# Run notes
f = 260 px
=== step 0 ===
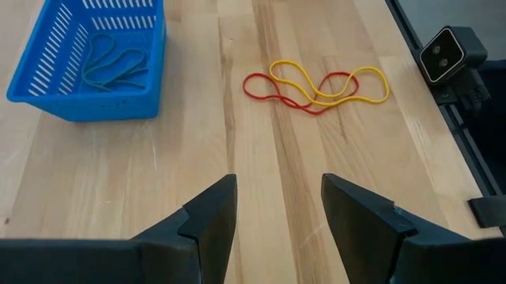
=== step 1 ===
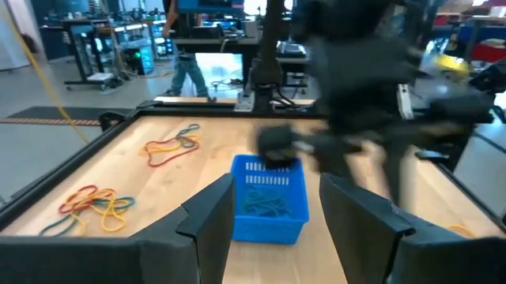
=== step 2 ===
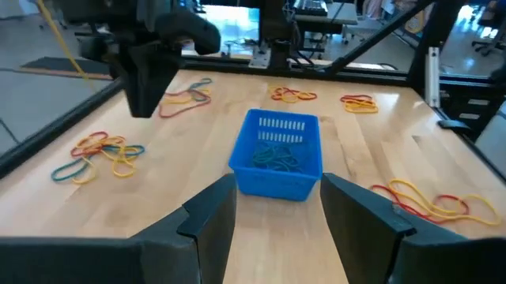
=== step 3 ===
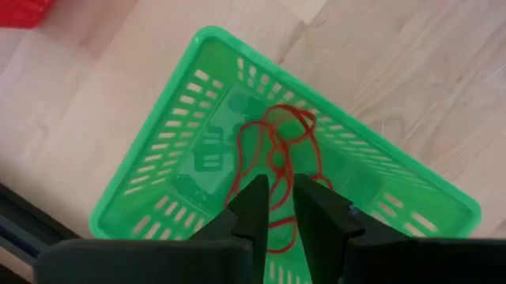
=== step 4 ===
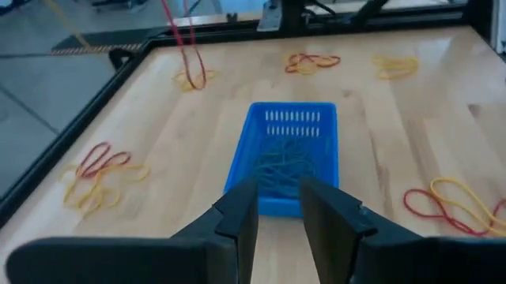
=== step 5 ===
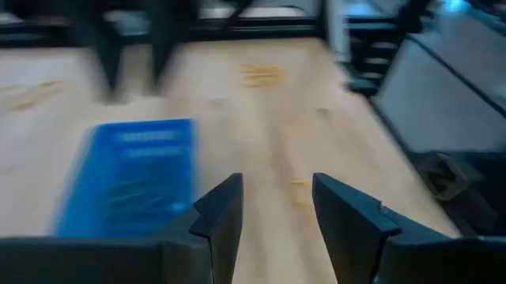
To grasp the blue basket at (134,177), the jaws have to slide left.
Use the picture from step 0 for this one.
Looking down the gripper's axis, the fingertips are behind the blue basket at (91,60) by 20.5 cm.
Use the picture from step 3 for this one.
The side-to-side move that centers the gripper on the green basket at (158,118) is 5.2 cm to the left.
